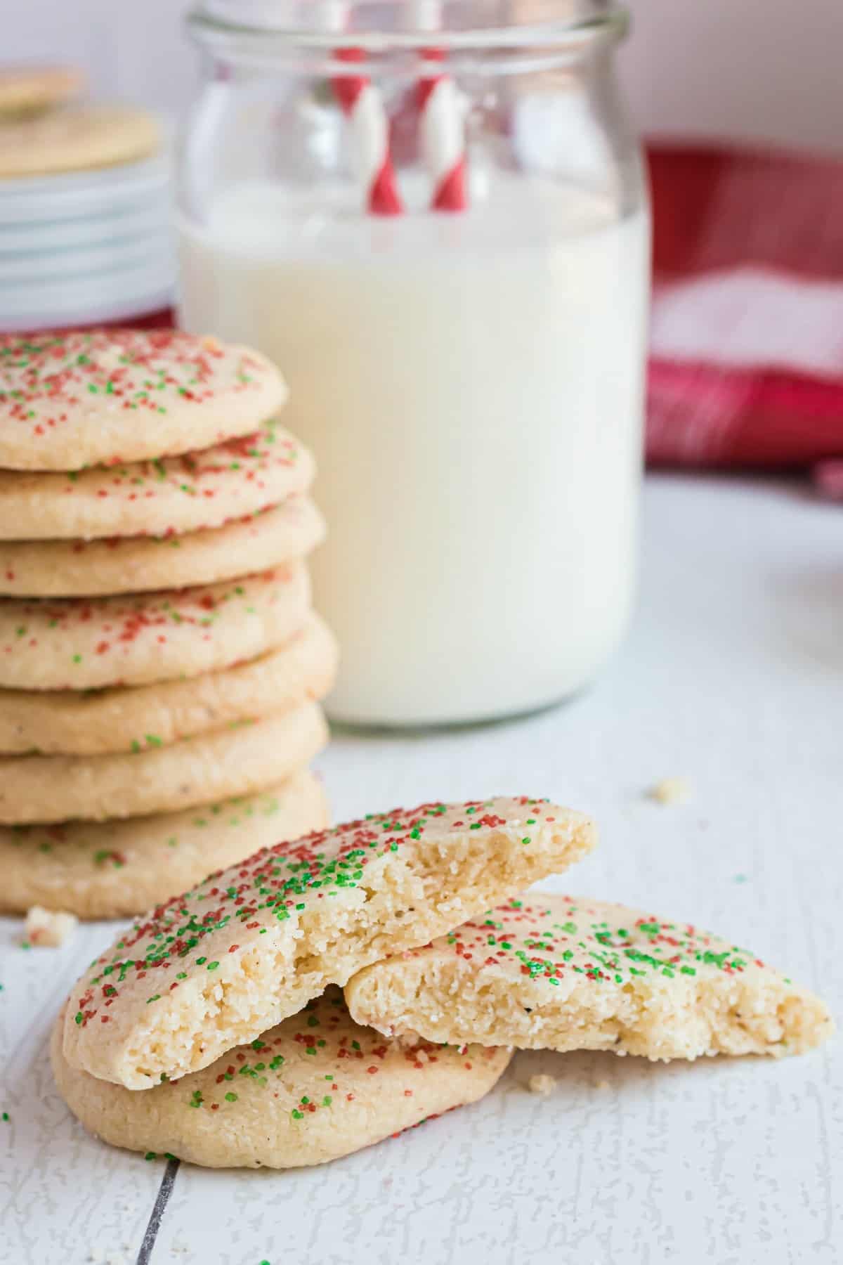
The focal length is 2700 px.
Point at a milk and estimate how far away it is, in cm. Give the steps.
Position in the image: (450, 429)
Endpoints: (344, 190), (534, 706)
Apparent size = √((534 − 344)² + (706 − 190)²) = 550 px
True size ≈ 9.2 cm
Depth = focal length × true size / apparent size = 2700 × 9.2 / 550 = 45.2 cm
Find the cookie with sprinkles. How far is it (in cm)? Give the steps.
Position in the image: (300, 929)
Endpoints: (64, 1039), (580, 815)
Apparent size = √((580 − 64)² + (1039 − 815)²) = 563 px
True size ≈ 7.0 cm
Depth = focal length × true size / apparent size = 2700 × 7.0 / 563 = 33.6 cm
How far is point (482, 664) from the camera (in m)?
0.46
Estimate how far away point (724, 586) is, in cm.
53.9
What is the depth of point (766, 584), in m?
0.54
